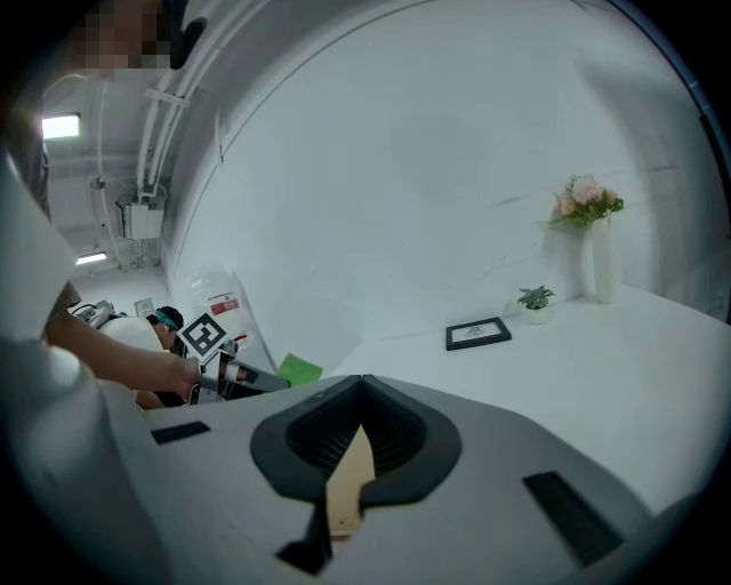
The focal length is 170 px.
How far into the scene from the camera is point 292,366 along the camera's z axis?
0.922 ft

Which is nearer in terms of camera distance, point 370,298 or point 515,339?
point 515,339

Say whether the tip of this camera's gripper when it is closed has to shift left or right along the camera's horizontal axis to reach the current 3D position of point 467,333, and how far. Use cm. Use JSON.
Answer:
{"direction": "right", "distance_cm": 28.2}

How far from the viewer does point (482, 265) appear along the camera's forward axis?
41.6 centimetres

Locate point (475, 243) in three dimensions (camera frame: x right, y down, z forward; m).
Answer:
(0.303, -0.122, 0.413)

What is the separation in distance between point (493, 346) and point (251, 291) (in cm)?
112.7

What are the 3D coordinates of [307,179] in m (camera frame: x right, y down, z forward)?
(-0.221, -0.429, 0.595)

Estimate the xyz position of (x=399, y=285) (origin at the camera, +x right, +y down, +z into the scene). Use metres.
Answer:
(0.109, -0.012, 0.528)

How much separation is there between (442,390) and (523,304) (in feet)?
1.00

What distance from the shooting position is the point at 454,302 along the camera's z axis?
1.538 feet

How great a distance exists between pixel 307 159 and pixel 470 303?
0.78 meters

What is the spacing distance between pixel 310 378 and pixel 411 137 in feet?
2.22

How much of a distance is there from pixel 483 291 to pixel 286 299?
0.79 metres

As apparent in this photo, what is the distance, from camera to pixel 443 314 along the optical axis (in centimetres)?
48.8

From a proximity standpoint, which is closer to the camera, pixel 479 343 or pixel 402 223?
pixel 479 343

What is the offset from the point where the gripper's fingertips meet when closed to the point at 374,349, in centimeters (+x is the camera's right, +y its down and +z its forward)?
(3.9, 14.1, 42.9)

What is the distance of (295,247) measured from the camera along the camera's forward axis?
2.246 feet

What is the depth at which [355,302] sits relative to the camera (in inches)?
23.95

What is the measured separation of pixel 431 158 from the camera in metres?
0.41

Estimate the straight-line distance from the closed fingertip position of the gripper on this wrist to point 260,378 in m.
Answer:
0.21

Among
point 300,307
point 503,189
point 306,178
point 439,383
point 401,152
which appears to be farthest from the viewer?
point 300,307

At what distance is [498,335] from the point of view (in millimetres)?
335

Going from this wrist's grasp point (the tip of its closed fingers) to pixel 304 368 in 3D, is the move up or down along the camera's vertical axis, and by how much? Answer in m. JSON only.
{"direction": "down", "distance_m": 0.092}

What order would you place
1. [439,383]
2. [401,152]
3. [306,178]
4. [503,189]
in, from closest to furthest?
[439,383]
[503,189]
[401,152]
[306,178]

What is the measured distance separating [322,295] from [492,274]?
58.2 centimetres

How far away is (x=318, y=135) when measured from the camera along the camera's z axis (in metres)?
0.54

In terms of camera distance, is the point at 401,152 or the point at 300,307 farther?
the point at 300,307
